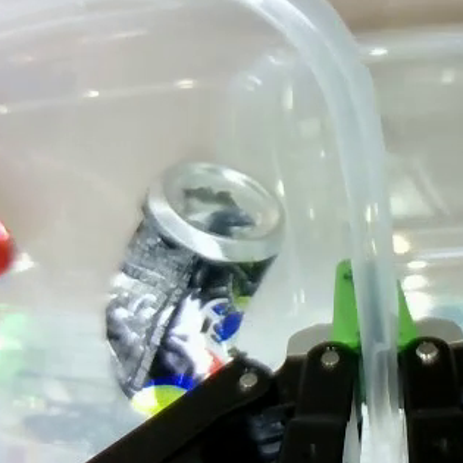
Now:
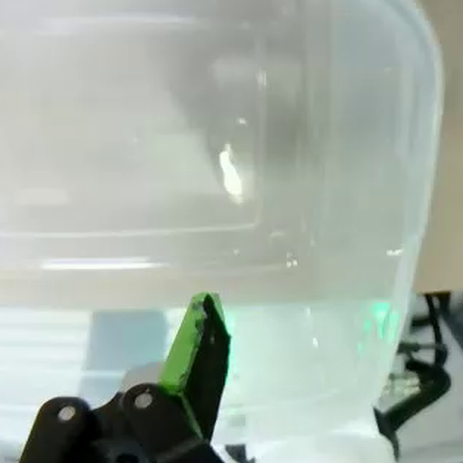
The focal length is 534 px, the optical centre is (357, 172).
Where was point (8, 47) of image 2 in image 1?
out of view
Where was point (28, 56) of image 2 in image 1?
out of view
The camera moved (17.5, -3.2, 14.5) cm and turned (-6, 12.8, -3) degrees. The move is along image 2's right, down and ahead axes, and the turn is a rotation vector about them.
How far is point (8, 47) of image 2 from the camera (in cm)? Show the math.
Same point in image 1: out of view, so can't triangulate
Depth ~ 20.2 cm
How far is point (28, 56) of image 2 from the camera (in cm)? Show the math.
Same point in image 1: out of view, so can't triangulate
Depth ~ 20.7 cm
